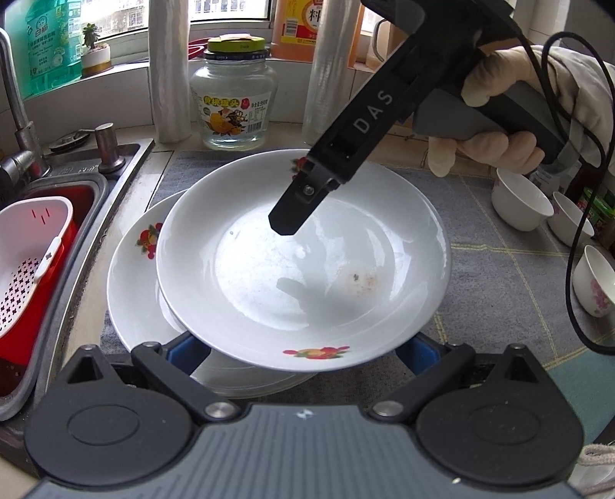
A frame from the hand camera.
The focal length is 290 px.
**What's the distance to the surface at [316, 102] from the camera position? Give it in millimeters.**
345 millimeters

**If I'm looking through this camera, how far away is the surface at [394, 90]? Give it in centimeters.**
9.3 centimeters

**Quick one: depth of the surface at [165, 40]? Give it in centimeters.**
24.8 centimeters

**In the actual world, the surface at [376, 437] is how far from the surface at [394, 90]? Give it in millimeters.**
113 millimeters

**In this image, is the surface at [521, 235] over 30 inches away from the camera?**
no

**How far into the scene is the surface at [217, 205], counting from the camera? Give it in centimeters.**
18.8 centimeters

